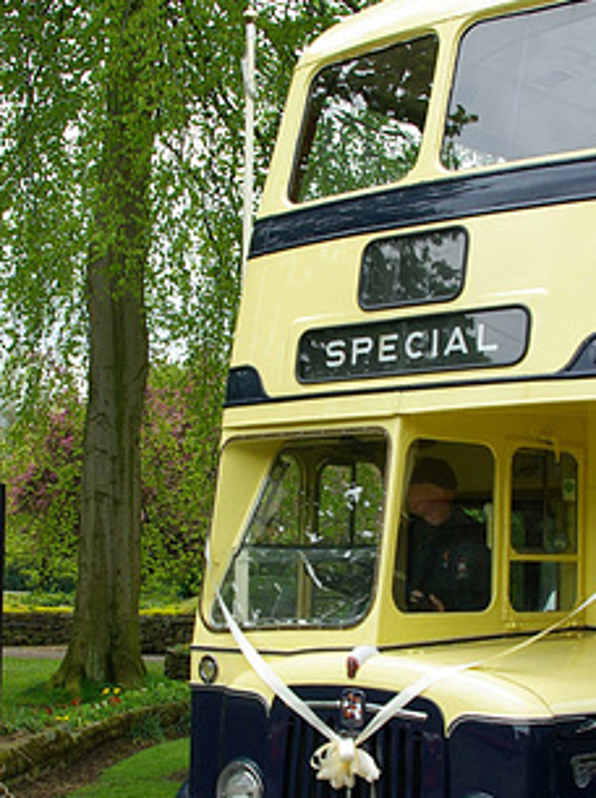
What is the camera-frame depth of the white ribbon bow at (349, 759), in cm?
574.2
